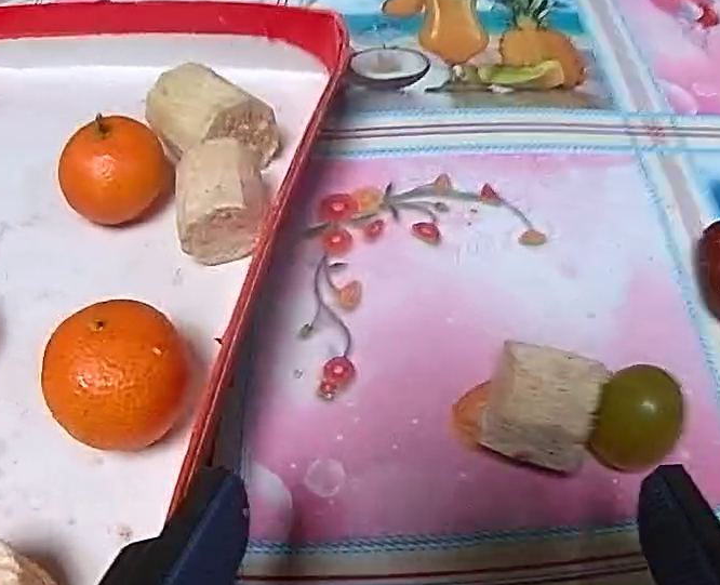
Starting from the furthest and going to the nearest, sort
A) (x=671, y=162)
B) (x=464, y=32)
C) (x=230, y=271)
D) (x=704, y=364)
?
(x=464, y=32)
(x=671, y=162)
(x=230, y=271)
(x=704, y=364)

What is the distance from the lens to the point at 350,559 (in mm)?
144

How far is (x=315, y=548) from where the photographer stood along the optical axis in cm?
14.6

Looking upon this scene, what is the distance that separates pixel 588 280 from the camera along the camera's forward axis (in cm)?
18.5

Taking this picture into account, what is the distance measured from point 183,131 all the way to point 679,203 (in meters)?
0.161

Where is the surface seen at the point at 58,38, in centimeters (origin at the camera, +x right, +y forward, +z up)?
(-13.3, 25.3, 10.8)

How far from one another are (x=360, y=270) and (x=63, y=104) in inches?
5.87

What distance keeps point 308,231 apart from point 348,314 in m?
0.033

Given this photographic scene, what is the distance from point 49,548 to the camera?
0.142 metres

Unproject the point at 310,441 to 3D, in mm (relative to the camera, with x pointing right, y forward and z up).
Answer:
(-13, 162, -37)

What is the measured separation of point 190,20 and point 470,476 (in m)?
0.194

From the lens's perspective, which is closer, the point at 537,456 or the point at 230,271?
the point at 537,456

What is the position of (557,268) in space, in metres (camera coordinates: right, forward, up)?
(0.057, 0.189, 0.007)

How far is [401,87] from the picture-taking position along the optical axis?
0.243 meters

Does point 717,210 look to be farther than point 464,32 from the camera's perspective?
No

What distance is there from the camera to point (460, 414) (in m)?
0.164

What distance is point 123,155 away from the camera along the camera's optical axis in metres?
0.187

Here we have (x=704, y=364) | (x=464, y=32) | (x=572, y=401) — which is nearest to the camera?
(x=572, y=401)

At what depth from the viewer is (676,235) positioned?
19.3cm

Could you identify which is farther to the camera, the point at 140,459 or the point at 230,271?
the point at 230,271

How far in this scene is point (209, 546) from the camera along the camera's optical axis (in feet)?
0.321

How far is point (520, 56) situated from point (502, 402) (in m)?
0.166

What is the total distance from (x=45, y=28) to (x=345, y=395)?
21.0 cm
